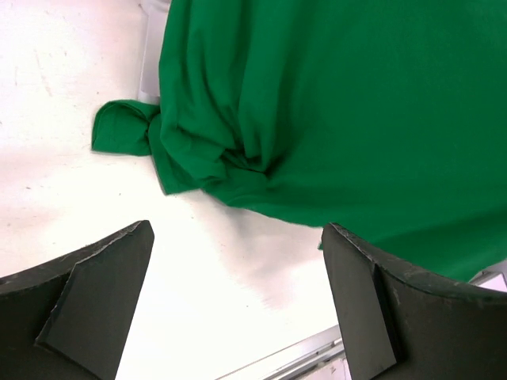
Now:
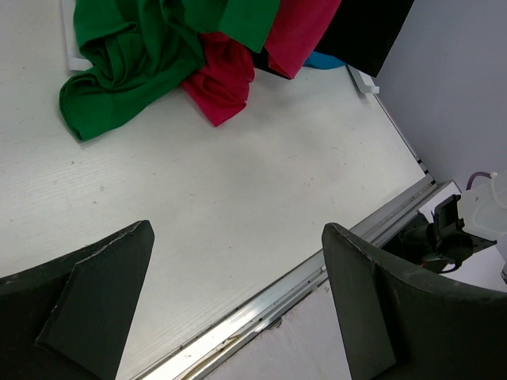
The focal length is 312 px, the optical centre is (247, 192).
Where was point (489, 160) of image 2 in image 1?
out of view
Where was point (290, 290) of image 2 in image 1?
[296, 361]
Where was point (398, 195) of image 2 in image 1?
hidden
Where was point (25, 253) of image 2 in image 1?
hidden
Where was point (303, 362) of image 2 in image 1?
out of view
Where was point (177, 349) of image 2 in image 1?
out of view
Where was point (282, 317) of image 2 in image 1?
out of view
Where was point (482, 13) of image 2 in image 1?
out of view
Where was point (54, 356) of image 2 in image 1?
on the gripper
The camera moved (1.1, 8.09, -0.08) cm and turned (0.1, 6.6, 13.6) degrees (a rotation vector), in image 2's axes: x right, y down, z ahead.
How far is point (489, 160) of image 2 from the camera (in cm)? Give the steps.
Same point in image 1: out of view, so can't triangulate
Depth by eye ≈ 67.2 cm
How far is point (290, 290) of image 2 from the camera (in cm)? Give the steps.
Same point in image 1: (296, 361)
Lens distortion: small
Corrected for the turn = (296, 361) rotated by (-0.1, -6.6, -13.6) degrees = (298, 347)
Disparity in y = 347 − 290 = 57 px
Pixels from centre = 347 − 192 = 155 px
Depth = (focal length × move down − pixels from centre × move ahead) ÷ disparity = (312 × 8.09 − 155 × (-0.08)) ÷ 57 = (2524.08 − (-12.4)) ÷ 57 = 2536.48 ÷ 57 = 44.5 cm
